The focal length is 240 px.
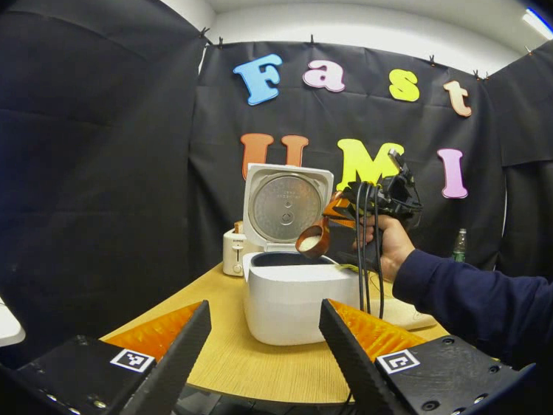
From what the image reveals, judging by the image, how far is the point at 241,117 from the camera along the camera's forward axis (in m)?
1.05

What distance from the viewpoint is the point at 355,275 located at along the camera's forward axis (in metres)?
0.37

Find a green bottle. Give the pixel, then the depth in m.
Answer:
(458, 246), 0.721 m

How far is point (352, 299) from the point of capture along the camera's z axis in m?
0.36

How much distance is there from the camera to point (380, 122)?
101.5cm

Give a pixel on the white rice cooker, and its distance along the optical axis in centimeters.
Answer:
(292, 294), 33.8 centimeters

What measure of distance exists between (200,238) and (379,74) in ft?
4.37

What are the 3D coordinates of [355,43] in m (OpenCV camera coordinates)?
(0.462, -1.078, 0.987)

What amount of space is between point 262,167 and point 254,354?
0.46 m

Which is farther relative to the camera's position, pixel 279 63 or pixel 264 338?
pixel 279 63

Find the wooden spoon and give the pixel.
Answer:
[313,238]

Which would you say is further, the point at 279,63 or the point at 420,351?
the point at 279,63

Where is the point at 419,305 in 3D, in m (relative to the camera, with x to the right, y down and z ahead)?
(0.201, 0.158, 0.260)

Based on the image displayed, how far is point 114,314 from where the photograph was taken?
66.5 cm

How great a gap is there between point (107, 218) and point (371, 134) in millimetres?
1198

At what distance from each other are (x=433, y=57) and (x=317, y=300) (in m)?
1.62

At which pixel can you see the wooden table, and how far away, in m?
(246,368), 0.295 m

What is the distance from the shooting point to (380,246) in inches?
13.06

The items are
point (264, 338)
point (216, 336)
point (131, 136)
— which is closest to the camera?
point (264, 338)

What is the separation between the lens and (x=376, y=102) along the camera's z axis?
3.299 ft

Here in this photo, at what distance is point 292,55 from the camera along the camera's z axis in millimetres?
1015

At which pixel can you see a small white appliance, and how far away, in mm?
(233,253), 721 mm
